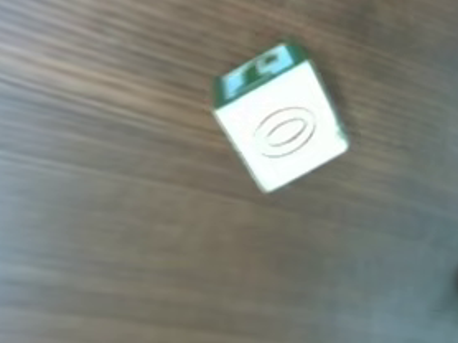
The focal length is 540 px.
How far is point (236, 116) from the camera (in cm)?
14.9
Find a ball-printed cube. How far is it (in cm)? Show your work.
Pixel: (272, 112)
Edges: (233, 141), (325, 90)
Size in pixels = √((325 − 233)² + (141 − 90)²) = 105 px
Physical size ≈ 3.0 cm
Distance from the camera = focal length × physical size ÷ size in pixels = 540 × 3.0 ÷ 105 = 15.4 cm
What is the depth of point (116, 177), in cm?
18.4
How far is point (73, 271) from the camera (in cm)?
20.0
